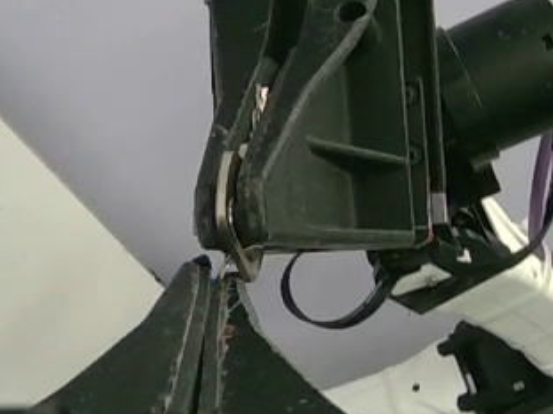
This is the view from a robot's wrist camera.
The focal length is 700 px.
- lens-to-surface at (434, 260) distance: 0.324 m
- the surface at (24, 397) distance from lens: 0.633 m
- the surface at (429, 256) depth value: 0.321 m
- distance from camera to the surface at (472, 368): 0.538 m
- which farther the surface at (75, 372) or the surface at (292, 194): the surface at (75, 372)
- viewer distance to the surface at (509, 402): 0.512 m
